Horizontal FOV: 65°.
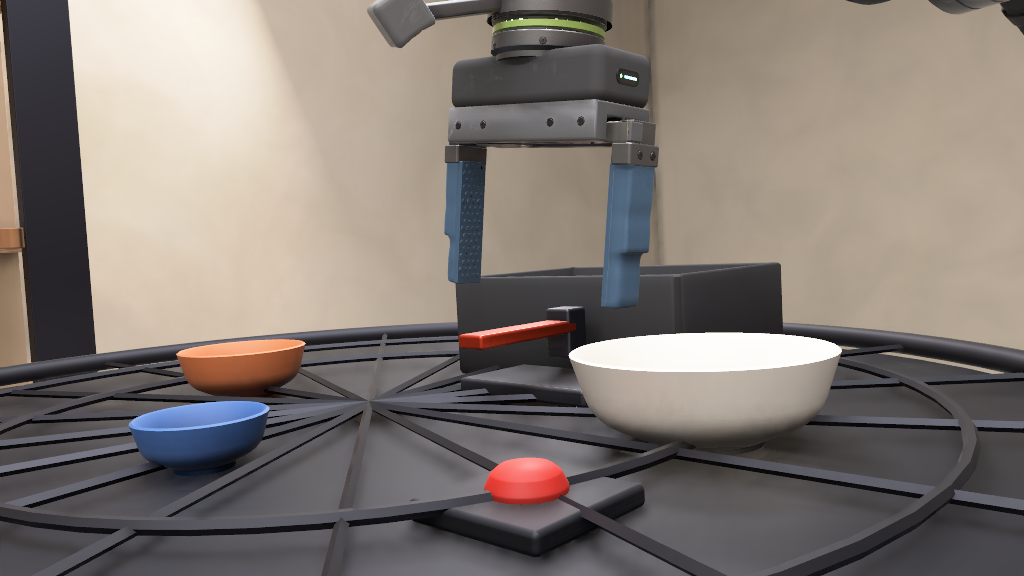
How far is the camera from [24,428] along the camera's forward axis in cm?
80.2

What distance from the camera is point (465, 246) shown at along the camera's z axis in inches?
19.57

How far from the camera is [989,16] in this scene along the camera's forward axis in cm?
277.2

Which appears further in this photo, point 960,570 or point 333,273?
point 333,273

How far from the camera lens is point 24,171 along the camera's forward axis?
1.390m

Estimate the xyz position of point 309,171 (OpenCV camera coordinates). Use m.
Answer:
(-0.590, -0.339, 2.346)

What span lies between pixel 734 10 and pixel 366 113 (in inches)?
69.59

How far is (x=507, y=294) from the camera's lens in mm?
936

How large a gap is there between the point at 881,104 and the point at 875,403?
2667 mm

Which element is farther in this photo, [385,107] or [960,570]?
[385,107]

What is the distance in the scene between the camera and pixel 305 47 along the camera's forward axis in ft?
7.666

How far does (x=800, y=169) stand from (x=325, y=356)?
2.551 m

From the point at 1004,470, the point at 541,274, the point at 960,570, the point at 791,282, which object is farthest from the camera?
the point at 791,282

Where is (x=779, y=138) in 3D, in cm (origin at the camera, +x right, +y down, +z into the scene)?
(109.7, -61.3, 330.4)

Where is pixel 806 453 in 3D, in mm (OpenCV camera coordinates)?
(208, 117, 568)

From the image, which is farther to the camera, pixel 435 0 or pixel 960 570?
pixel 435 0

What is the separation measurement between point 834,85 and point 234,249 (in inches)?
91.70

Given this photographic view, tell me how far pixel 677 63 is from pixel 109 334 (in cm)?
262.6

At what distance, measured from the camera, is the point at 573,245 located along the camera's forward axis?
10.697 ft

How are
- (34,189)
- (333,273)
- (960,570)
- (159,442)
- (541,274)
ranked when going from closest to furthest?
1. (960,570)
2. (159,442)
3. (541,274)
4. (34,189)
5. (333,273)

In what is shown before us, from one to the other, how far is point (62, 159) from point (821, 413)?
1343mm

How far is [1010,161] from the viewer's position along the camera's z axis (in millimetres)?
2762

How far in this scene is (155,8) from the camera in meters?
2.016
